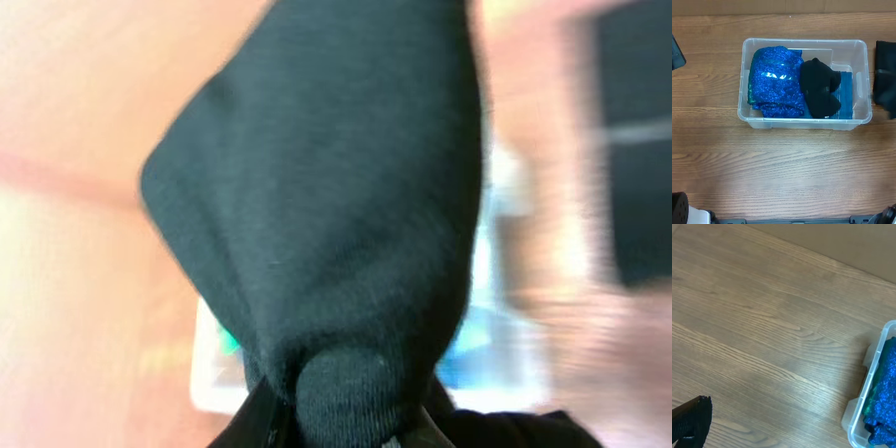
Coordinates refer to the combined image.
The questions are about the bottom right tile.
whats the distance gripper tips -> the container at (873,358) 35.9 centimeters
